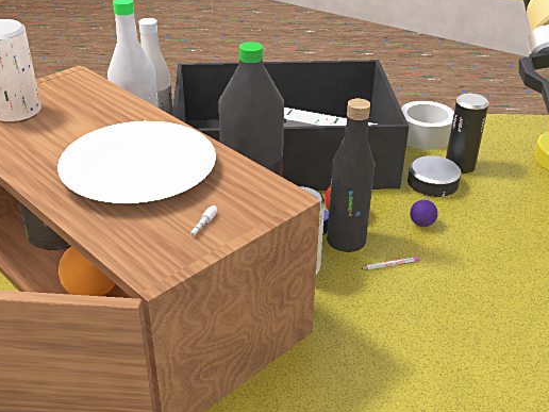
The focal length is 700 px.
what depth is the bottle at (351, 182) at
Round it.
97 cm
Can you tell how far the can at (6, 69) is from the camera? Round it.
88 cm
Depth check: is the spot at pixel (7, 308) in front of the plate at (136, 162) from the camera's point of view? Return a boolean.
true
How much distance separates the camera from the spot at pixel (475, 227)? Round it.
110 cm
The can at (6, 69) to the bottle at (351, 182), how far? Round it.
48 cm
distance from camera to the spot at pixel (287, 285)? Round it.
81 cm
If I'm looking through this camera, how far away is the spot at pixel (266, 190)? Round it.
80 cm
Find out if the spot at pixel (514, 349) is farther than 50 cm from the camera
Return a boolean.
true
